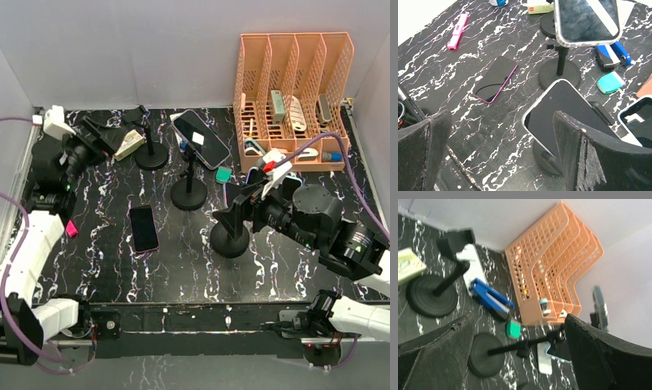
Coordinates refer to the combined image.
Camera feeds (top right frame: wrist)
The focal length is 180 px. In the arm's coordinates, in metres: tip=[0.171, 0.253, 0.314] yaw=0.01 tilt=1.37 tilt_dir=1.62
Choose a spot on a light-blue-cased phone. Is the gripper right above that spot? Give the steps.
Light-blue-cased phone: at (650, 124)
Going straight down, the gripper lands at: (532, 161)
Offset right in the picture ≈ 0.218 m
Offset up in the picture ≈ 0.041 m
Picture right, in the arm's axes = (cos(yaw), sin(yaw)) = (cos(0.01), sin(0.01)) = (1.000, 0.010)
Picture up, in the arm's axes = (-sin(yaw), cos(yaw)) = (-0.010, 1.000)
Move = offset right * picture right + offset up * picture up = 0.218 * (1.000, 0.010) + 0.041 * (-0.010, 1.000) = (0.218, 0.043) m
Target = tip + move = (0.171, 0.253) + (0.218, 0.043) = (0.389, 0.296) m
Distance to move = sqrt(0.218^2 + 0.043^2) = 0.222 m
Lined up (within 0.02 m)? 0.222 >= 0.02, so no
